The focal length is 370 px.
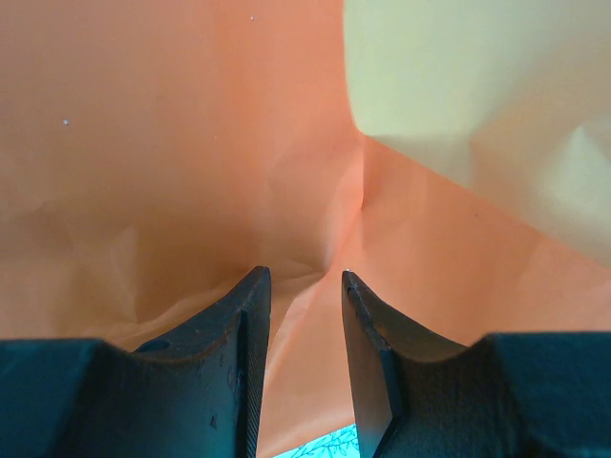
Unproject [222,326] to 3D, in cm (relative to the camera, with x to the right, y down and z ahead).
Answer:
(-1.8, 2.3, 8.7)

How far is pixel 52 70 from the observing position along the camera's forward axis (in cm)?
11.3

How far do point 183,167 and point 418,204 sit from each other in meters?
0.109

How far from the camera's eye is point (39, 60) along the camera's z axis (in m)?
0.112

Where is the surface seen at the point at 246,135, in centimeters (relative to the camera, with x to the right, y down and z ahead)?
(-2.1, -3.5, 13.9)

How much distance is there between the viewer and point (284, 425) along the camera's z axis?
17.6 cm

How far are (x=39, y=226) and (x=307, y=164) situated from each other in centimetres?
9.6

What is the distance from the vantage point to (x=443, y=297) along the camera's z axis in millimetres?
191

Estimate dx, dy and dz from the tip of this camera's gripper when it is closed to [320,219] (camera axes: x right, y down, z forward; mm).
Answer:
(6, -23, 7)

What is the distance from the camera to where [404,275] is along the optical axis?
18.3cm

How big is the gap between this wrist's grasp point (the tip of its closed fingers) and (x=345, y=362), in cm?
5.5

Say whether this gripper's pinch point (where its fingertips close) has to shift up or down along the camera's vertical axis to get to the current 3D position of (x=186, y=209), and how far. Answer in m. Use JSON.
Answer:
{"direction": "up", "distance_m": 0.026}

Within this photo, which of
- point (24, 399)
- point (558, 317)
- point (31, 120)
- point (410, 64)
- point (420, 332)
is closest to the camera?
point (24, 399)

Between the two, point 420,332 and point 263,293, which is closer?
point 420,332

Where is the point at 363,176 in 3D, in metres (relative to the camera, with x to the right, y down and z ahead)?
(0.028, -0.024, 0.168)

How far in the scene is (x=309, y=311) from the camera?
0.163 meters

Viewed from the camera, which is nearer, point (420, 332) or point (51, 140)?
point (420, 332)

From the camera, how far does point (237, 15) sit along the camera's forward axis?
13.4cm

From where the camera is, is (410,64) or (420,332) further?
(410,64)

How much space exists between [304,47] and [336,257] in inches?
3.43

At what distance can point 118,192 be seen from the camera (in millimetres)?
126

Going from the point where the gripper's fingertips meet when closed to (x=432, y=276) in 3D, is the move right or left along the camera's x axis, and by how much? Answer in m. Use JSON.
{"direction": "right", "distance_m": 0.065}

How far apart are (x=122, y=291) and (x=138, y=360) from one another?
0.102 meters

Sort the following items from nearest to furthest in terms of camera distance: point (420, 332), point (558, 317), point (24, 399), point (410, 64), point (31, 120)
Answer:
1. point (24, 399)
2. point (420, 332)
3. point (31, 120)
4. point (410, 64)
5. point (558, 317)

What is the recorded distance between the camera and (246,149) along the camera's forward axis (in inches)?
5.51

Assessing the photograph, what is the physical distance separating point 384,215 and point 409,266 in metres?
0.030

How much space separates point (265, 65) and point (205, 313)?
0.315 feet
